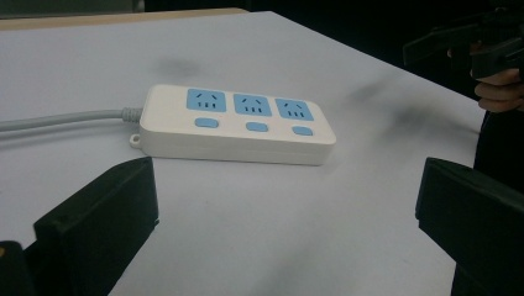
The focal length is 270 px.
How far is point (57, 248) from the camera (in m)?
0.052
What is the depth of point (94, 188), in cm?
6.8
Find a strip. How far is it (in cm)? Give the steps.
Position in the image: (239, 125)
Edge pixels: (140, 120), (331, 129)
Size in the image = √((331 − 140)² + (129 − 120)²) = 191 px
Actual size ≈ 16.3 cm
Distance = focal length × actual size / size in the image = 270 × 16.3 / 191 = 23.0 cm
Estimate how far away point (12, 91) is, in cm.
23.8
